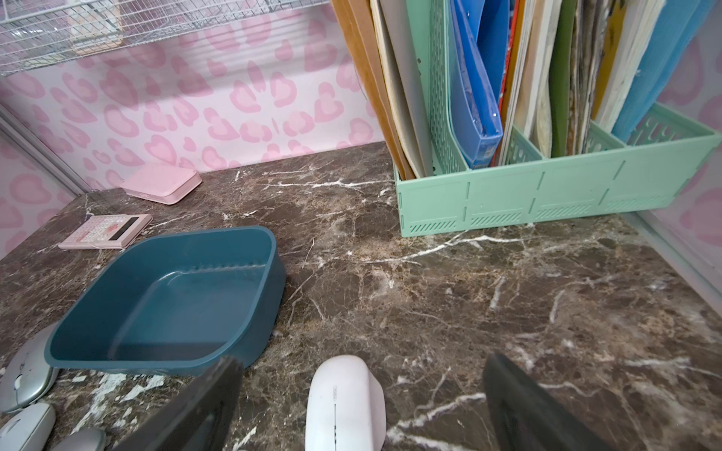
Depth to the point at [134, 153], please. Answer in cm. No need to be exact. Approx. 63 cm.
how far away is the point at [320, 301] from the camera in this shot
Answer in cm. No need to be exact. Approx. 32 cm.
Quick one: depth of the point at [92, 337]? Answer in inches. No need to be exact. Approx. 12 in.
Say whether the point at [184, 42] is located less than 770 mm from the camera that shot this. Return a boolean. True
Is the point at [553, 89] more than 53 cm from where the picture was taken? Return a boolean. False
